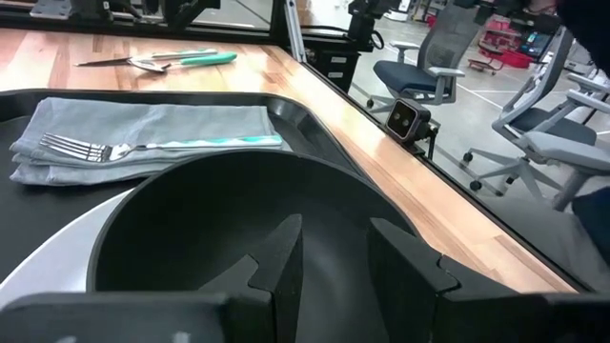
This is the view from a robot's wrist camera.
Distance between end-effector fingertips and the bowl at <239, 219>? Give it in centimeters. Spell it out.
Eleven centimetres.

